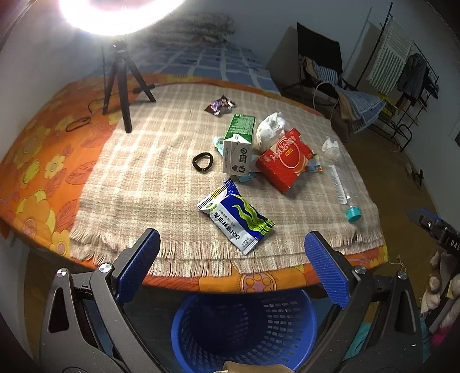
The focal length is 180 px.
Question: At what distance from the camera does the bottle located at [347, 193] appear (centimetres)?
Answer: roughly 36.6 centimetres

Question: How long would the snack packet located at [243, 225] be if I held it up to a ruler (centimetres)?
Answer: roughly 10.0 centimetres

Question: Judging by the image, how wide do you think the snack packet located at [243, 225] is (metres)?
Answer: roughly 0.056 metres

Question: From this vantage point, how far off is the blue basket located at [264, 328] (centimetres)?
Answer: roughly 35.2 centimetres

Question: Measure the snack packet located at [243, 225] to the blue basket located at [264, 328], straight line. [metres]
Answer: roughly 0.359 metres

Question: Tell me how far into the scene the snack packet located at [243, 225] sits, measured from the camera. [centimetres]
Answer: roughly 25.0 centimetres

